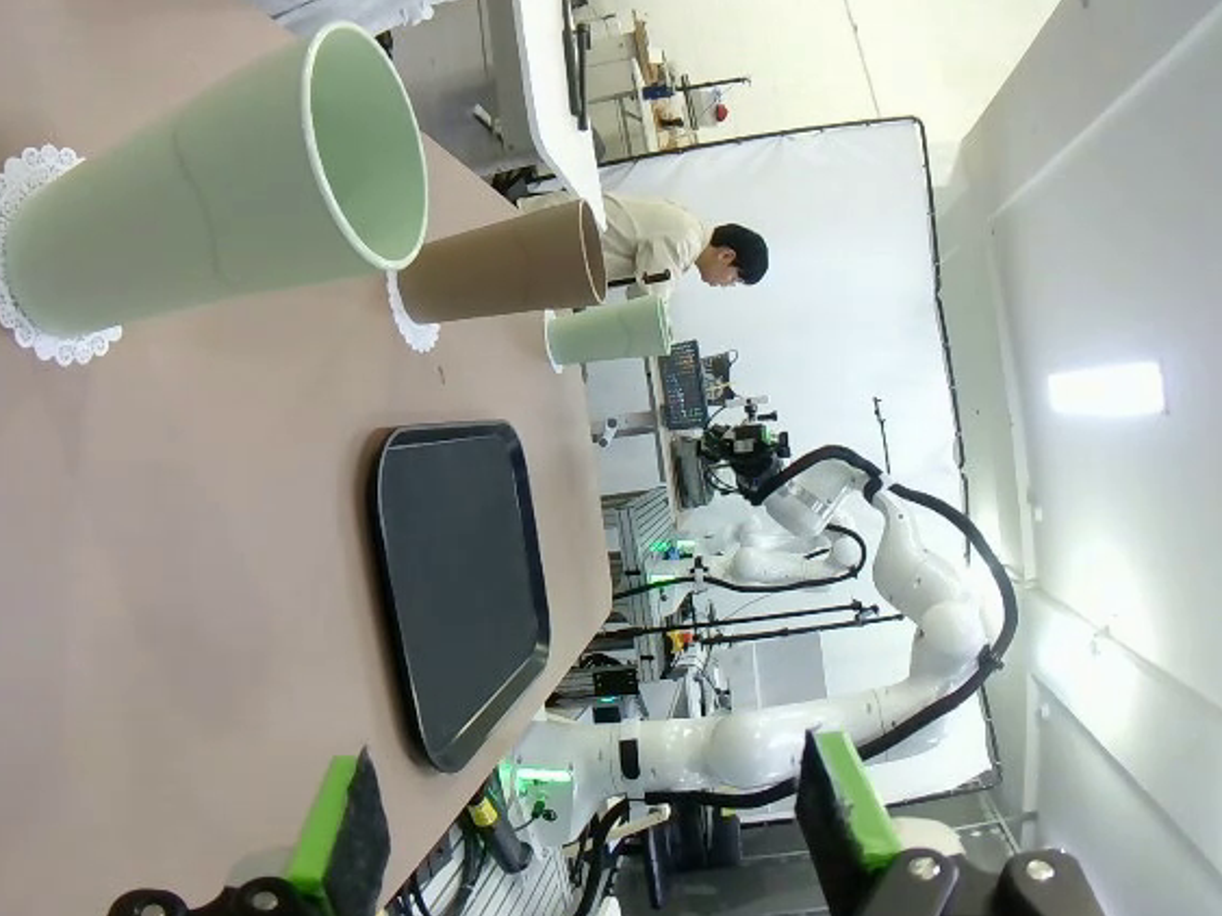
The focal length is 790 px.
Would the camera flash's light be weaker by the time it reached the pale green cup at x=611, y=331 than at the tall pale green tumbler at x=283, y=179?
a) yes
b) no
a)

From this camera angle, which side of the brown cup at x=535, y=261 should you search to find the tall pale green tumbler: right or left?
a) left
b) right
a)

When the tall pale green tumbler is pulled away from the pale green cup at x=611, y=331, which side of the tall pale green tumbler goes first, right or left?
a) left
b) right
a)

